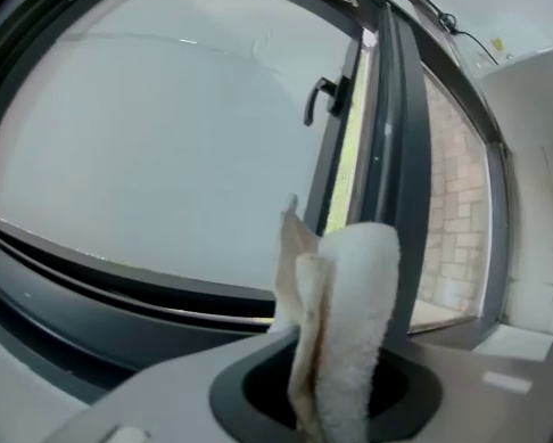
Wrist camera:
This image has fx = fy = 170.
Where in the image can you see a folded white cloth?
Answer: (351, 320)
